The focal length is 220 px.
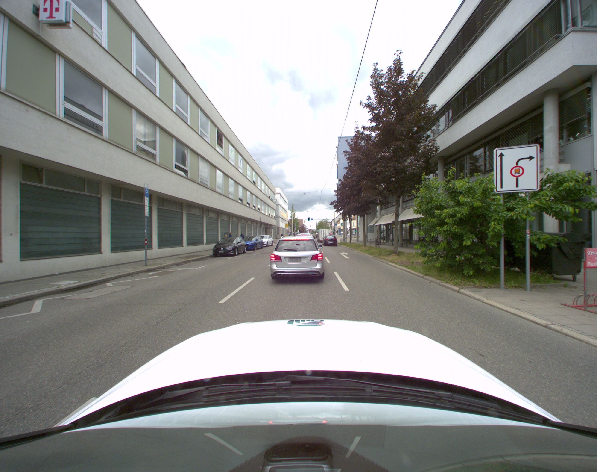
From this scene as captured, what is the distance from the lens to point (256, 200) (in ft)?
125

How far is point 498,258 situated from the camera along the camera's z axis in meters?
7.53

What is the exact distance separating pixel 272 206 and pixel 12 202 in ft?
151

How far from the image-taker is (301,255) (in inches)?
272

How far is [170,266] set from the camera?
11.9 metres

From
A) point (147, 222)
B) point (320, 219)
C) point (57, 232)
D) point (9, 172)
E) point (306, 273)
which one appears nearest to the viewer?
point (306, 273)

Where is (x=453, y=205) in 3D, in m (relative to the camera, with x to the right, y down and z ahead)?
(4.73, -0.92, 7.01)

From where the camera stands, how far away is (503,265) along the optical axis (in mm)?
8073

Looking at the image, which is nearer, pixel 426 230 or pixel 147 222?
pixel 426 230

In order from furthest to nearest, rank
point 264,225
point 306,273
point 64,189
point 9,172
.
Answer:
point 264,225, point 64,189, point 9,172, point 306,273

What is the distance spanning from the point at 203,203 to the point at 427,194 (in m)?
16.9

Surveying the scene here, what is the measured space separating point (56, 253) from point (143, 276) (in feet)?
10.9

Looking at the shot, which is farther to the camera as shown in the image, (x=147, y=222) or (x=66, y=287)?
(x=147, y=222)

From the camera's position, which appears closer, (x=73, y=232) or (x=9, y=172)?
(x=9, y=172)

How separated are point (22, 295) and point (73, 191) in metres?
5.32

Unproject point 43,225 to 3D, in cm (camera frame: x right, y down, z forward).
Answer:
(-963, -34, 829)

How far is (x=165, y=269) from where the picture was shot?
10.8 meters

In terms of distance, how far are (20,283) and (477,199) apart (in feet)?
46.0

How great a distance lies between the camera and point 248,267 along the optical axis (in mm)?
10538

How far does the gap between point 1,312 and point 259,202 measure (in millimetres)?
36903

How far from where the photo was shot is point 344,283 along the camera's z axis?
6920 millimetres

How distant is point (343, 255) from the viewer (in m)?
16.7

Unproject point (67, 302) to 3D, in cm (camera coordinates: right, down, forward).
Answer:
(-577, 165, 547)
